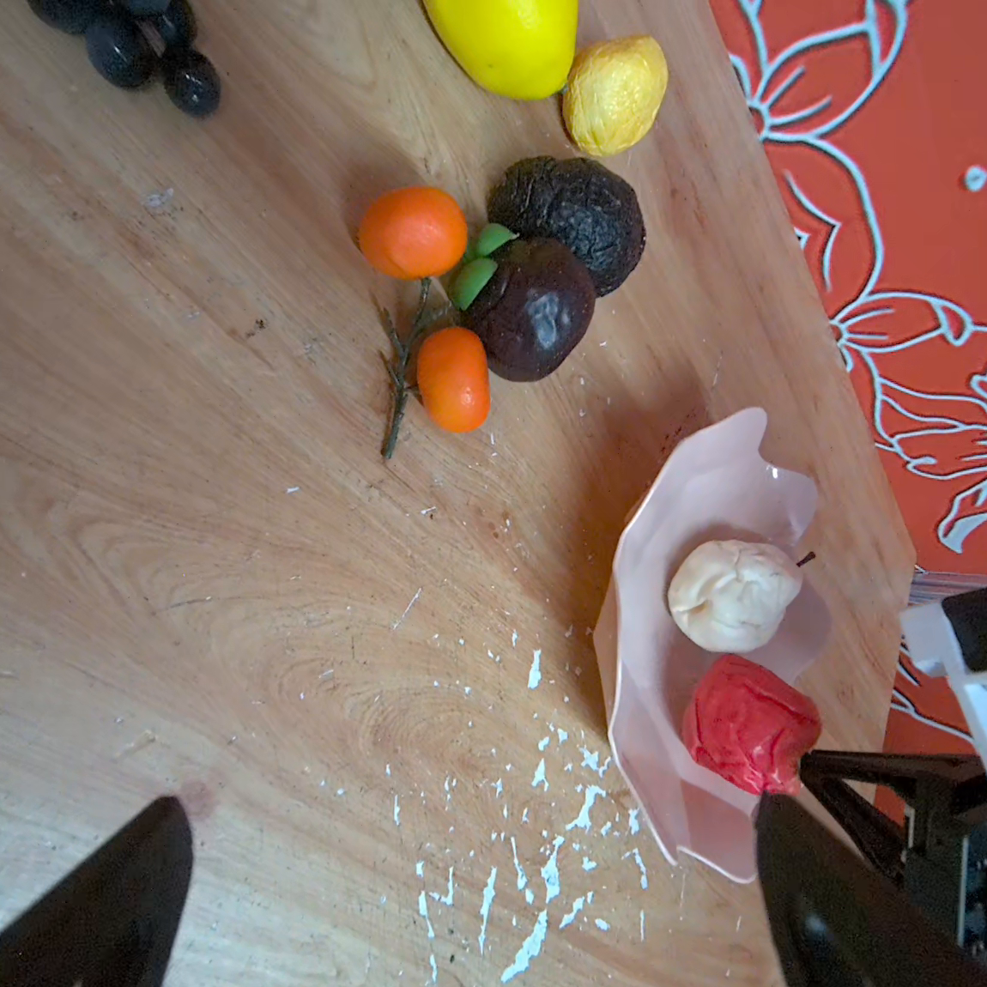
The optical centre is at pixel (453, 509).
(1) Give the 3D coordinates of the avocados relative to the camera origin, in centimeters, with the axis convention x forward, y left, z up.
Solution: 27.1, -4.6, 12.0
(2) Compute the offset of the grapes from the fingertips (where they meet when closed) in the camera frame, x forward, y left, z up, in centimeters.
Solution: 8.6, 10.5, 18.1
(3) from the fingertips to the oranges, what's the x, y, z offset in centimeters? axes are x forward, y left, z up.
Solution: 12.8, 2.2, 14.5
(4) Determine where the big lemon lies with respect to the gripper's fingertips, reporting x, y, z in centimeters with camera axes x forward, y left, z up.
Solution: 15.8, -1.4, 23.7
